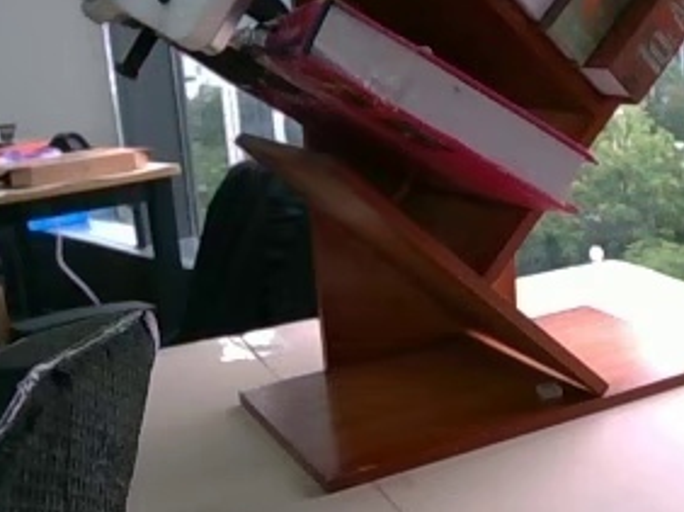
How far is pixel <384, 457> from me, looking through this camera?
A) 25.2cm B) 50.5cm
B
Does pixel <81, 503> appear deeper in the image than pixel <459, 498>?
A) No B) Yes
A
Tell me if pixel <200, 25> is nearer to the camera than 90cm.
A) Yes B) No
A
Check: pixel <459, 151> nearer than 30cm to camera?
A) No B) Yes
A
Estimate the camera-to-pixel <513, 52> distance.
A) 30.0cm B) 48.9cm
B
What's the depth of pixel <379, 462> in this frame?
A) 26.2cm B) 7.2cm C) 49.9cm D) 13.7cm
C
